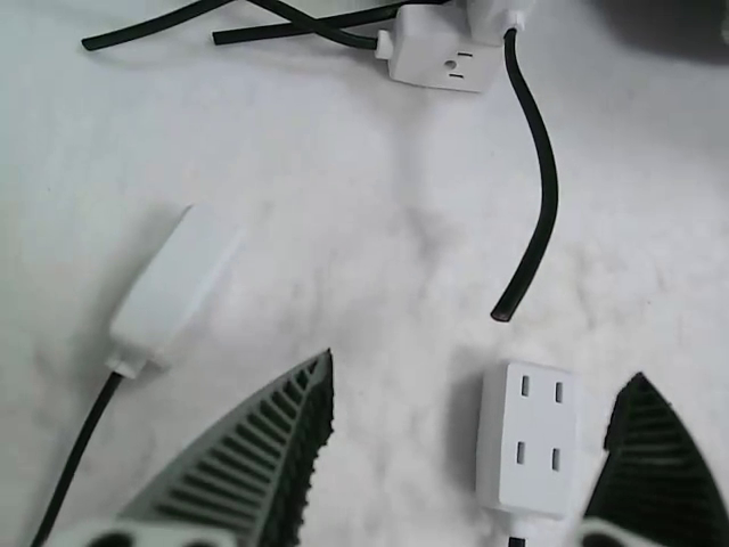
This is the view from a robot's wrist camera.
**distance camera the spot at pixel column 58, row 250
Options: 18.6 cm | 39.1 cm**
18.6 cm

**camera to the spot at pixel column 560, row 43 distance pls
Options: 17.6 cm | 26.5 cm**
26.5 cm

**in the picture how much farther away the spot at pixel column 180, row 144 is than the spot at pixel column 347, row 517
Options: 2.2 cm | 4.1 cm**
4.1 cm

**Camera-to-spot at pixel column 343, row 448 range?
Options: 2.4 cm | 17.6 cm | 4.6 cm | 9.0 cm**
17.6 cm

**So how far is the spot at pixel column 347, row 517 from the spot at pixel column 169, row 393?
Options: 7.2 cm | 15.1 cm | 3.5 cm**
7.2 cm

